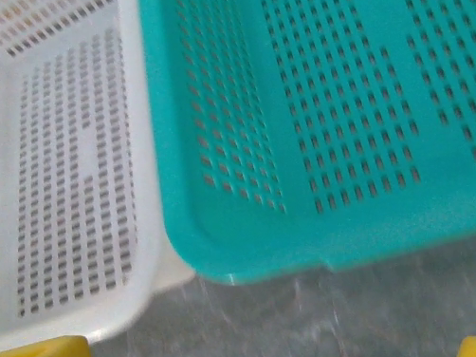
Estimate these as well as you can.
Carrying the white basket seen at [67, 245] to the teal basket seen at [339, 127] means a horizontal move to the right in the frame.
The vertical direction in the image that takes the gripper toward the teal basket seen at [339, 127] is up.
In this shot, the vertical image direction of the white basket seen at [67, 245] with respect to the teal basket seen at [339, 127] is down.
